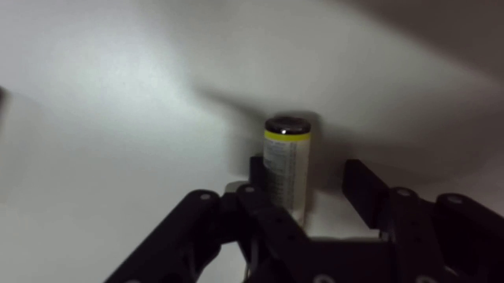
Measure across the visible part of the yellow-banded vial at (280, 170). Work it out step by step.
Actual size ≈ 2.2 cm
Opposite edges: (266, 169), (307, 172)
Size in pixels = √((307 - 266)² + (172 - 169)²) = 41 px
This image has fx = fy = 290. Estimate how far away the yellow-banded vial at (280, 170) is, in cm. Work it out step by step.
Depth = focal length × actual size / size in pixels = 290 × 2.2 / 41 = 15.6 cm
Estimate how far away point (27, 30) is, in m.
0.155
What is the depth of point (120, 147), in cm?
17.4
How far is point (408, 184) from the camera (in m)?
0.172
